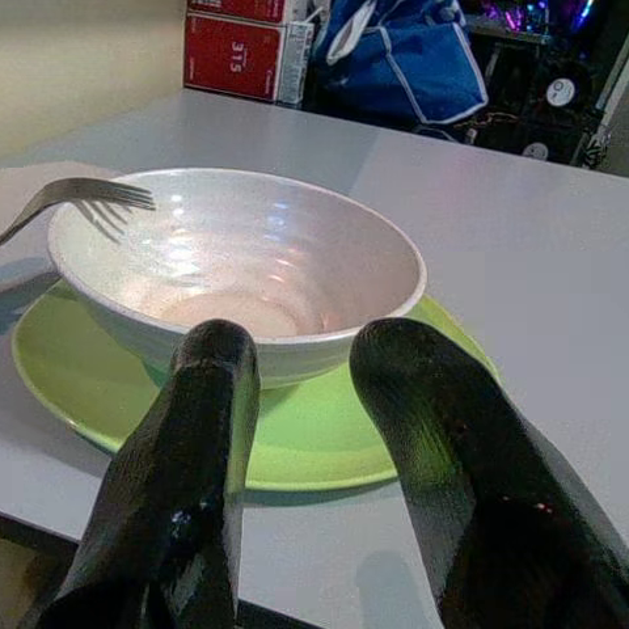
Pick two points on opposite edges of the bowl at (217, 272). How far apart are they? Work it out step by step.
True size ≈ 14.1 cm
Edge pixels: (49, 247), (415, 303)
Apparent size = √((415 - 49)² + (303 - 247)²) = 370 px
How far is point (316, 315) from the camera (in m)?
0.267
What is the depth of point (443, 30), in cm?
81.3
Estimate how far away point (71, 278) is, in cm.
18.7
